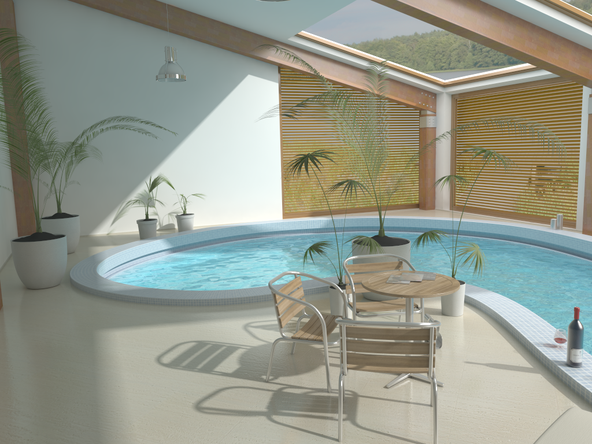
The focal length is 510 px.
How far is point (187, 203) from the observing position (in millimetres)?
10693

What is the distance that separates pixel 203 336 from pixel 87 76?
25.7ft

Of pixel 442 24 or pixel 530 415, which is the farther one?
pixel 442 24

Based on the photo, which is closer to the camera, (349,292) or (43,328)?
(349,292)

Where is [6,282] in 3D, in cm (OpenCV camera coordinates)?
(-398, 83, 704)

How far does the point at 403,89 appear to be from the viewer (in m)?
13.1

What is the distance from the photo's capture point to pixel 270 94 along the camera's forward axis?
12056mm

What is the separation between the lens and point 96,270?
724cm

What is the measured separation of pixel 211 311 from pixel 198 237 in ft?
17.0

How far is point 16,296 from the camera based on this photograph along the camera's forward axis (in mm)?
6294

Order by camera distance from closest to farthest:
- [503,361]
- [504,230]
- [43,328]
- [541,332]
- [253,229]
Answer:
[503,361] < [541,332] < [43,328] < [504,230] < [253,229]

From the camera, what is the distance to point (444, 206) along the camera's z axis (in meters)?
13.6

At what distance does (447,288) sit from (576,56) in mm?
6904

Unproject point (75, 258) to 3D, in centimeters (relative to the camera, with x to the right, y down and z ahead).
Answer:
(-367, 61, 854)

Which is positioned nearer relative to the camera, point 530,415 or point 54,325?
point 530,415

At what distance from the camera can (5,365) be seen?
4216mm

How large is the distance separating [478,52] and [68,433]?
58.4 ft

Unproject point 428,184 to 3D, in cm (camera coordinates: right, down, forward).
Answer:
(353, -101, 1369)

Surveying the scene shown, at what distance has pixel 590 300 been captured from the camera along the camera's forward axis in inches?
251

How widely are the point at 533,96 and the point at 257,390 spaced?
10078 mm

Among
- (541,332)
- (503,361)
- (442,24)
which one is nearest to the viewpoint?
(503,361)

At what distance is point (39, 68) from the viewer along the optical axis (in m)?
10.2

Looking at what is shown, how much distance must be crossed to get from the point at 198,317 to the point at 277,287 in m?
1.13
